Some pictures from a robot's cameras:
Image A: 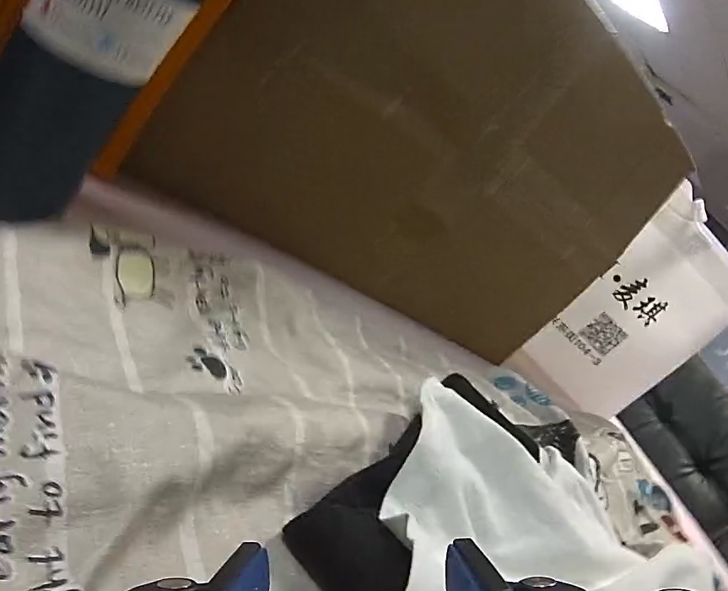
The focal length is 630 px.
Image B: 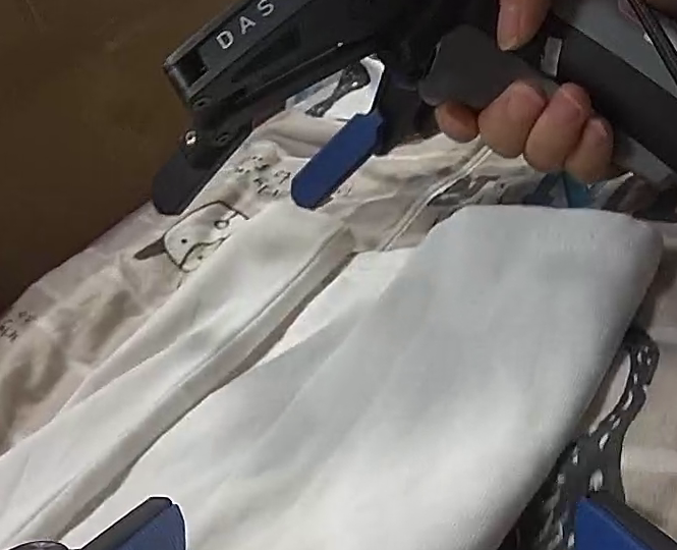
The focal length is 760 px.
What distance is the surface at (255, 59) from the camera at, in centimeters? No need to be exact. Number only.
23
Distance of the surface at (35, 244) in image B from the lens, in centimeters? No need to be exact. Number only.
56
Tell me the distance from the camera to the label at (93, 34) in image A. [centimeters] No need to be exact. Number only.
21
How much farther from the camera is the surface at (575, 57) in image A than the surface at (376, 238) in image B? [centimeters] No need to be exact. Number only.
11
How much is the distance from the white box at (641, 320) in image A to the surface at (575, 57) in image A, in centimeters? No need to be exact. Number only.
37
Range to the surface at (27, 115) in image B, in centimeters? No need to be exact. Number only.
54
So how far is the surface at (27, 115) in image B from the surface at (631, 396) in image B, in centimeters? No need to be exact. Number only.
50
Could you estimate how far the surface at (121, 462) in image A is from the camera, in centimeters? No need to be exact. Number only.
15
